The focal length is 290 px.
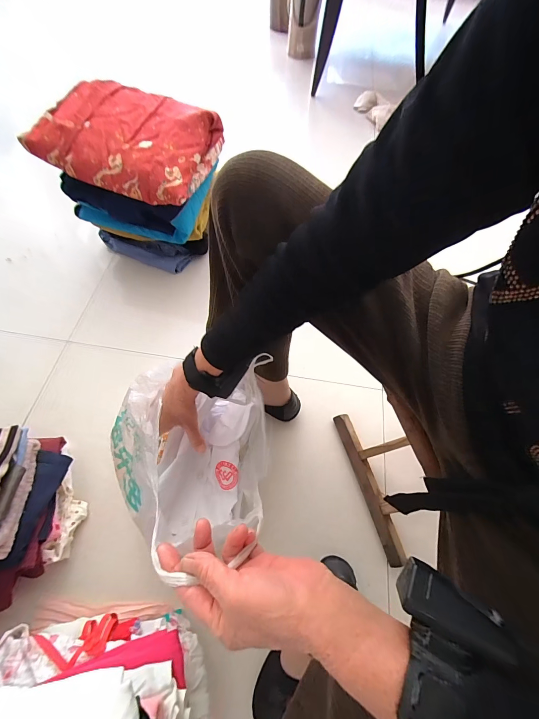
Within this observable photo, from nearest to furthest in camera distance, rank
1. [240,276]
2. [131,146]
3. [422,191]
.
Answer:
[422,191] → [240,276] → [131,146]

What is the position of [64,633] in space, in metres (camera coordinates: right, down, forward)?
(-0.285, 0.381, 0.405)

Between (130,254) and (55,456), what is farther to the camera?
(130,254)

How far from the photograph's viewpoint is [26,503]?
474 mm

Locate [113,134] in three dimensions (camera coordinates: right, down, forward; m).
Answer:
(-0.345, -0.499, 0.646)

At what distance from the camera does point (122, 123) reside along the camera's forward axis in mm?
657

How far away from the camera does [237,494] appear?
50.2 centimetres

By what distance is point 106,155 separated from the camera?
635 mm

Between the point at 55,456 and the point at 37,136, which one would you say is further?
the point at 37,136

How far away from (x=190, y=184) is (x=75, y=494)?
696mm

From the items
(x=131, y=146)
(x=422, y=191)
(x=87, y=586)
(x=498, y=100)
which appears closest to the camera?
(x=498, y=100)

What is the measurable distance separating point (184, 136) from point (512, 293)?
0.735 meters

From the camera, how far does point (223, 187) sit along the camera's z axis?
0.328 metres

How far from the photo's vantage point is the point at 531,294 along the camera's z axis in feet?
0.502

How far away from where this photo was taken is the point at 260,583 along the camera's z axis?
218mm

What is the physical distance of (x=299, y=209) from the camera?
0.321 meters

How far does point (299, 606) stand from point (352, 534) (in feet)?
1.374

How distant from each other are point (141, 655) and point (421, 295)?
544mm

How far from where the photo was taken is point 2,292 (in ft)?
2.697

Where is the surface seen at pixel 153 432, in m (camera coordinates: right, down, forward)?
(-0.163, 0.102, 0.409)

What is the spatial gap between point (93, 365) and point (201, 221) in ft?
1.521

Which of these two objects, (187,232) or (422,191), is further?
(187,232)

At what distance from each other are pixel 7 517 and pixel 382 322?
59.3cm
